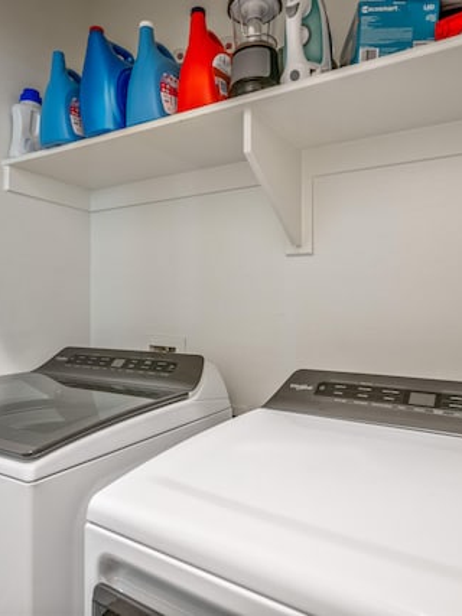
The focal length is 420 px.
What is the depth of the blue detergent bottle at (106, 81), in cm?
140.1
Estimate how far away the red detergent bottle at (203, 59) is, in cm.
122.4
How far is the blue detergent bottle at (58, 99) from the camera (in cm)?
148.9
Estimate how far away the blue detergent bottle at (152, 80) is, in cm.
131.3
